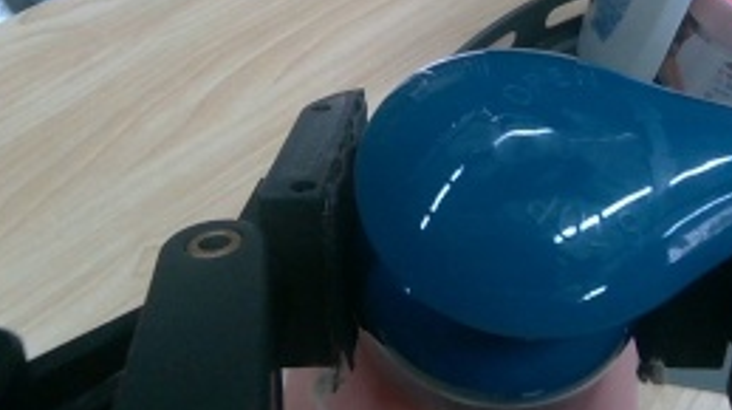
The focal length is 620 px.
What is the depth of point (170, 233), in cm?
27.3
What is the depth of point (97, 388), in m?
0.067
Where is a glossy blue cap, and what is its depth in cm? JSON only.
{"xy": [575, 188], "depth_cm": 7.0}
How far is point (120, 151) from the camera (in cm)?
30.0
